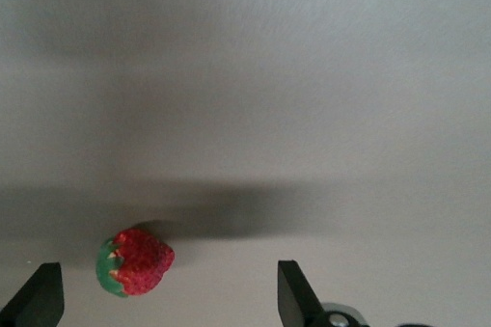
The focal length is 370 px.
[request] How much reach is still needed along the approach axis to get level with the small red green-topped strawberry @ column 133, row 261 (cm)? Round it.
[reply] 1 centimeter
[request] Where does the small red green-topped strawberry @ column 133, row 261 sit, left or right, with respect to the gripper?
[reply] left
